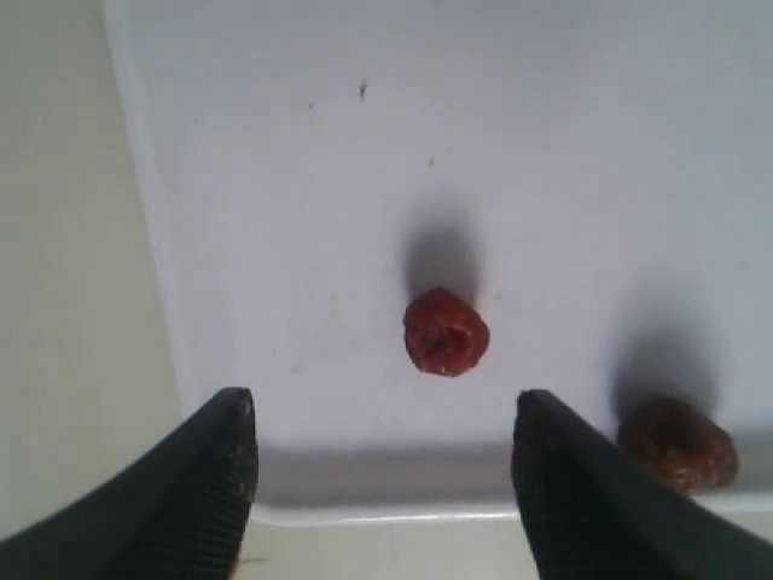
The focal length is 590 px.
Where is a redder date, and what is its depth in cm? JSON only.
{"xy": [447, 332], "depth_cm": 16.6}
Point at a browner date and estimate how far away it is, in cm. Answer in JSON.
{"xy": [676, 441], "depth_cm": 16.5}
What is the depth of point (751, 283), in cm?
17.2
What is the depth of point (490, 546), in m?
0.197
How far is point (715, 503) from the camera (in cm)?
18.1
